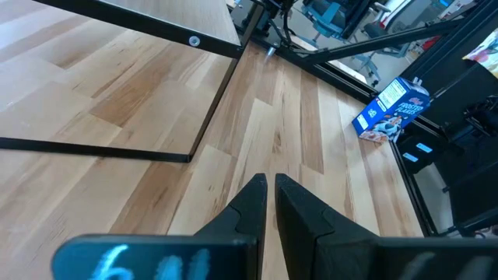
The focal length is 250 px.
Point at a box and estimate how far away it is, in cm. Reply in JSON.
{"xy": [401, 101], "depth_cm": 43.4}
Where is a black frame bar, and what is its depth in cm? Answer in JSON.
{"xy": [19, 144], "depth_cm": 21.3}
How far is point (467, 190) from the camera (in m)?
2.14
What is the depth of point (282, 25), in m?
0.58
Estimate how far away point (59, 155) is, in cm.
22.3
